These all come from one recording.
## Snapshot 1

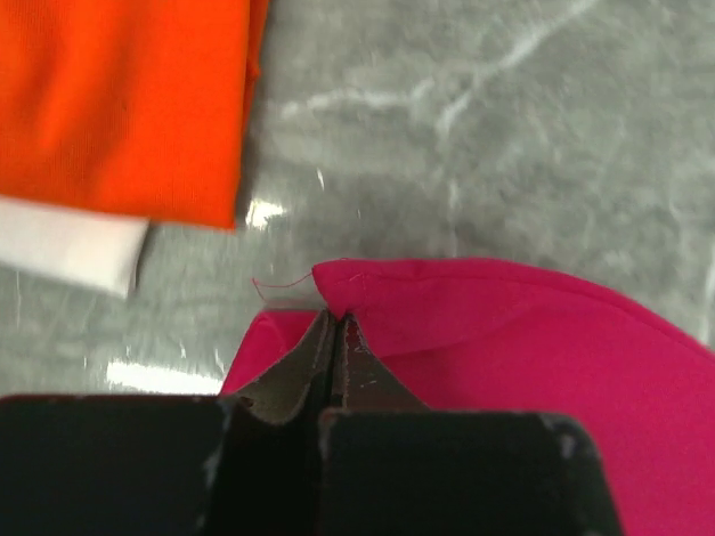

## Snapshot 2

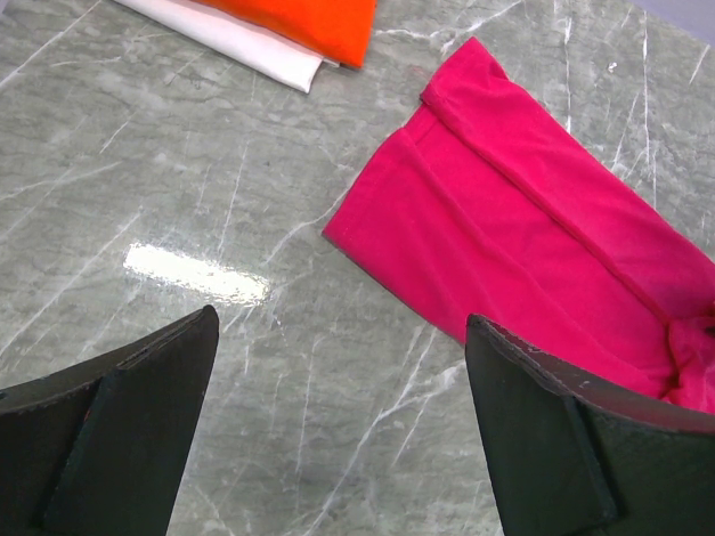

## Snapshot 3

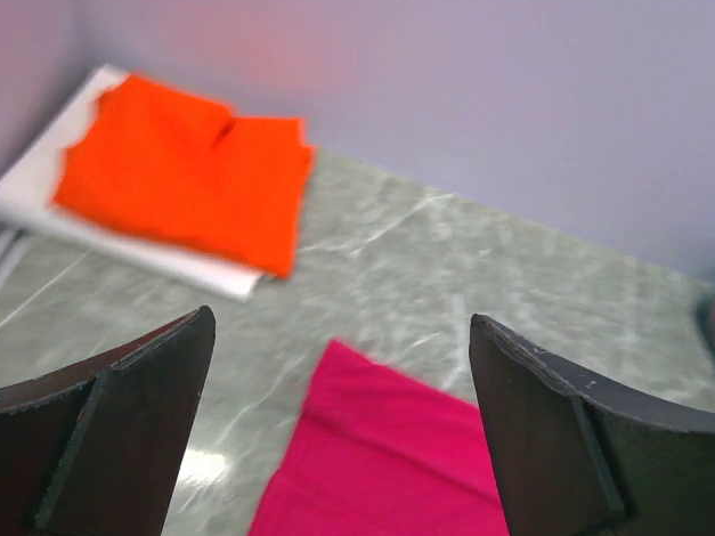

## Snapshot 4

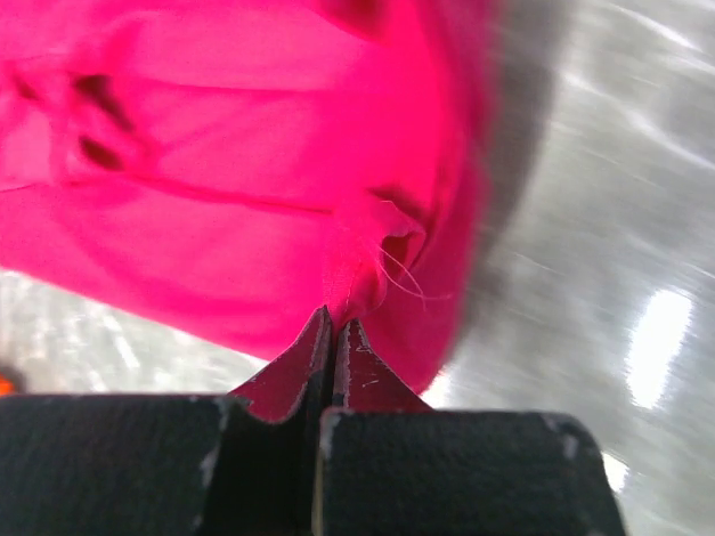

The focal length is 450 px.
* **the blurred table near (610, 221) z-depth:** 183 millimetres
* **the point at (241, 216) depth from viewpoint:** 253 millimetres
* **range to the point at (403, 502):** 29 millimetres
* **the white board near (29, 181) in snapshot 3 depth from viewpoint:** 433 millimetres
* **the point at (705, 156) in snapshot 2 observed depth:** 478 millimetres
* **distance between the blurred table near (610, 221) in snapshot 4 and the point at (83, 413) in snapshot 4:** 197 millimetres
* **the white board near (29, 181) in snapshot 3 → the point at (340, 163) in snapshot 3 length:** 354 millimetres
